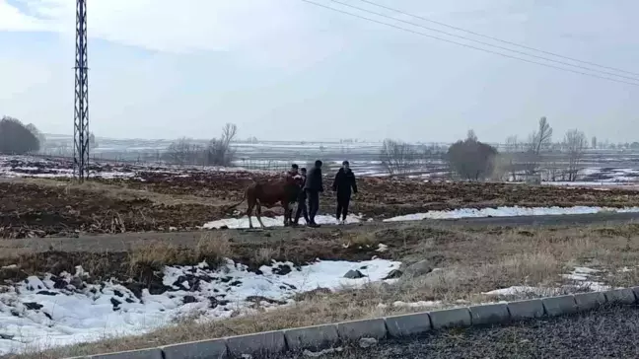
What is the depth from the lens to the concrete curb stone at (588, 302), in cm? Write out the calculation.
Edge pixels: (576, 302), (605, 297)
Physical size across the line of sight ≈ 37.4 cm
Size in the image = √((605 − 576)² + (302 − 297)²) = 29 px
Focal length ≈ 680 px
Distance from the camera = focal length × physical size / size in the image = 680 × 37.4 / 29 = 877.0 cm
